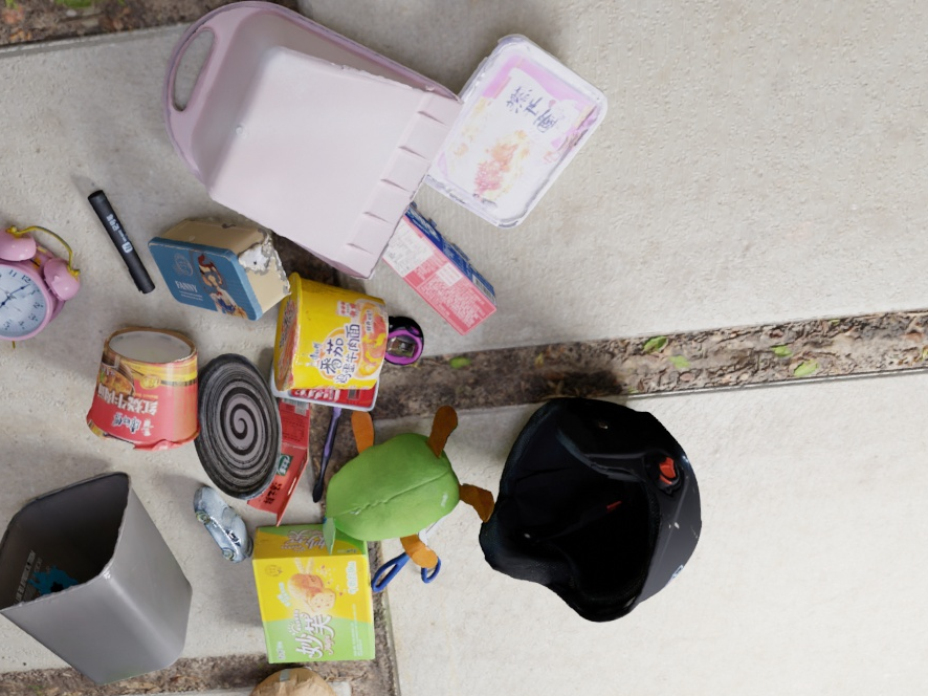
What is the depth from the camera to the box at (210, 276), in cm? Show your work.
Edge pixels: (149, 249), (288, 282)
True size across the line of sight ≈ 15.7 cm
Apparent size = √((288 − 149)² + (282 − 249)²) = 143 px
Focal length ≈ 960 px
Distance from the camera = focal length × true size / apparent size = 960 × 15.7 / 143 = 105.4 cm
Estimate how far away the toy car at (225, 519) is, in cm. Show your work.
Edge pixels: (198, 488), (247, 557)
True size across the line of sight ≈ 11.5 cm
Apparent size = √((247 − 198)² + (557 − 488)²) = 85 px
Distance from the camera = focal length × true size / apparent size = 960 × 11.5 / 85 = 129.9 cm
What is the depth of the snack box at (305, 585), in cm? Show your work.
Edge pixels: (312, 523), (312, 662)
True size across the line of sight ≈ 19.6 cm
Apparent size = 662 − 523 = 139 px
Distance from the camera = focal length × true size / apparent size = 960 × 19.6 / 139 = 135.4 cm
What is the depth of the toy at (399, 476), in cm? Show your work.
Edge pixels: (325, 497), (494, 498)
True size across the line of sight ≈ 21.6 cm
Apparent size = √((494 − 325)² + (498 − 497)²) = 169 px
Distance from the camera = focal length × true size / apparent size = 960 × 21.6 / 169 = 122.7 cm
